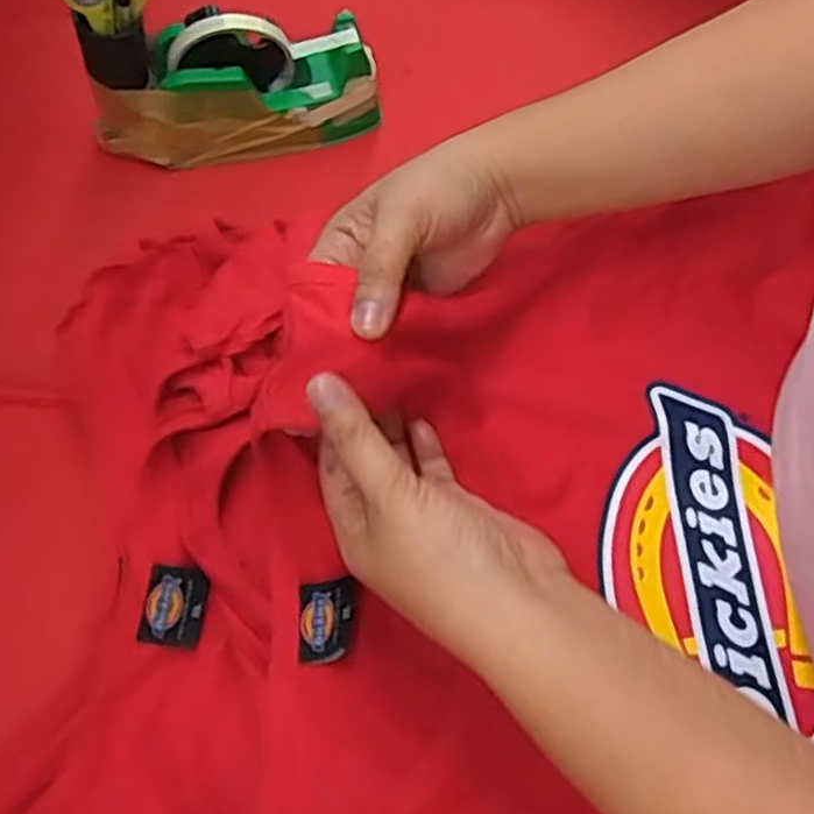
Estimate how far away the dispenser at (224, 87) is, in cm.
58.7
